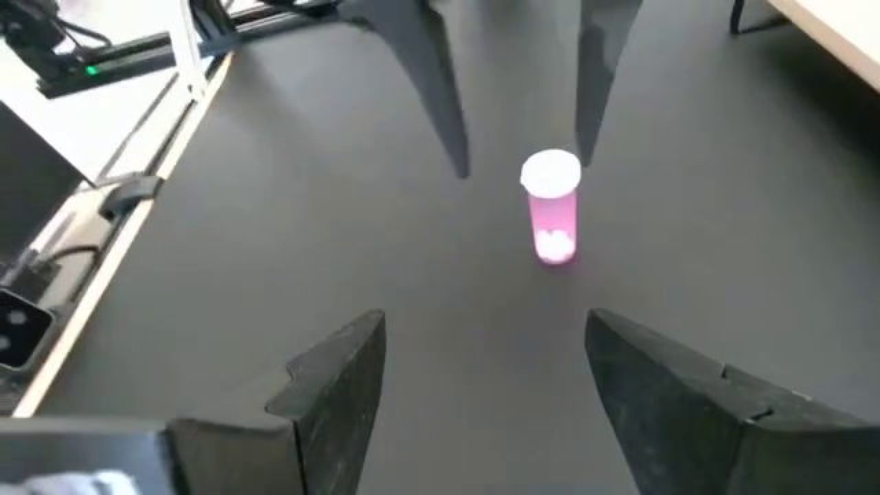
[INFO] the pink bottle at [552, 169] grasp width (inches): 1
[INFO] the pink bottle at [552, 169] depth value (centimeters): 21
